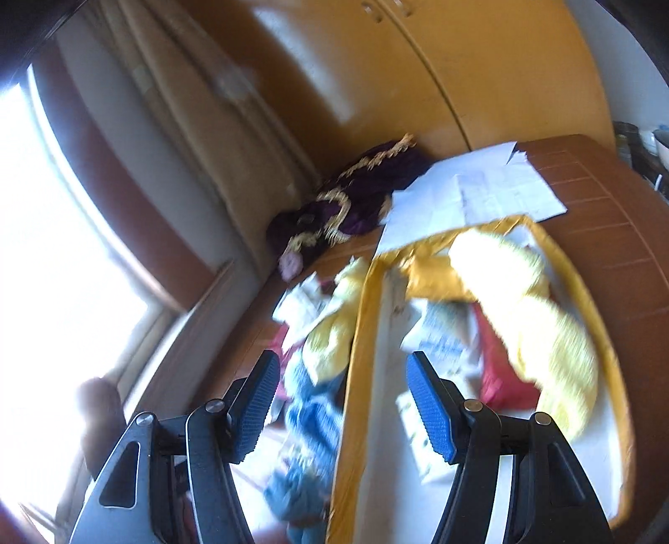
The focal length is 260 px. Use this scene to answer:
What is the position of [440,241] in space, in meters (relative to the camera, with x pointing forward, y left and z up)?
(0.263, -0.108, 0.050)

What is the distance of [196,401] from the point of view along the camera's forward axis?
0.379 metres

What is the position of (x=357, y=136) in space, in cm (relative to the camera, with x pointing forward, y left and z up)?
(56.4, -4.1, 37.9)

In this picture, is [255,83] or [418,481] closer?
[418,481]

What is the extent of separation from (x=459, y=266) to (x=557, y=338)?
0.353 feet

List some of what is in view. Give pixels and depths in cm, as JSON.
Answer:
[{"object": "blurred yellow towel", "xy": [540, 318], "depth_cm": 11.8}, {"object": "blue towel", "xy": [314, 419], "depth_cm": 21.2}]

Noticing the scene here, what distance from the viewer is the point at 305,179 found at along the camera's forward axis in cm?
64.9

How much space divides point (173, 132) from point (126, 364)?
0.494 meters

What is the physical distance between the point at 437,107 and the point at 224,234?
0.558m

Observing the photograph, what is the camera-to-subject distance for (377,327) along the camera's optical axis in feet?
0.783

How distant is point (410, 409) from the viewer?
0.538ft

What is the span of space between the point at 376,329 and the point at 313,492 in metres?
0.153

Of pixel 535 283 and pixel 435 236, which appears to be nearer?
pixel 535 283

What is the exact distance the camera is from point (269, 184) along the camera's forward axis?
0.534 meters

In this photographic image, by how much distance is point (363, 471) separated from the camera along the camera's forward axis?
0.149m

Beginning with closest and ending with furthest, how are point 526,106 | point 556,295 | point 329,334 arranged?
point 556,295
point 329,334
point 526,106

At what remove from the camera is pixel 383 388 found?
0.696 ft

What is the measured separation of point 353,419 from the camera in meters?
0.168
